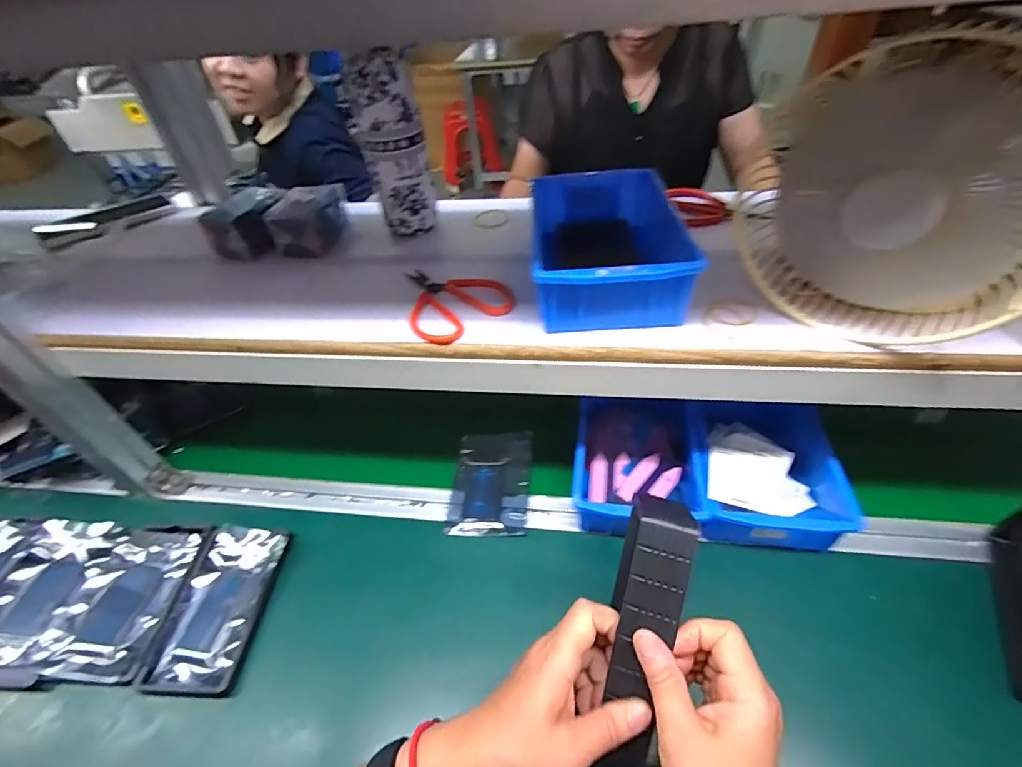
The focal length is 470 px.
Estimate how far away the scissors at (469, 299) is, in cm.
45.4
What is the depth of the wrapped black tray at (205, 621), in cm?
48.3
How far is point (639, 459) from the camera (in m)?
0.51
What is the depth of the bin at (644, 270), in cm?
44.4
